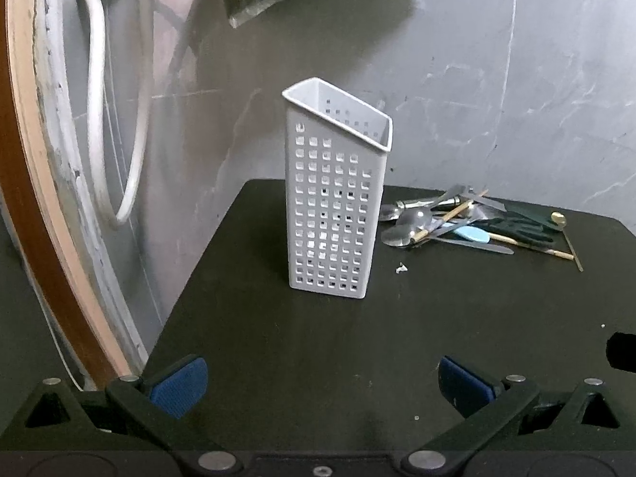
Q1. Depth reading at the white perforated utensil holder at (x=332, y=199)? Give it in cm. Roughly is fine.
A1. 26 centimeters

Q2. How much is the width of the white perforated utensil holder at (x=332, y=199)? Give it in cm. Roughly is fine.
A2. 7 centimeters

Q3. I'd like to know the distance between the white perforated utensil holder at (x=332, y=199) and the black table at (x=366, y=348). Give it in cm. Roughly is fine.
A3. 12 centimeters

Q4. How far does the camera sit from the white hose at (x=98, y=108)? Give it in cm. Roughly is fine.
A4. 29 centimeters

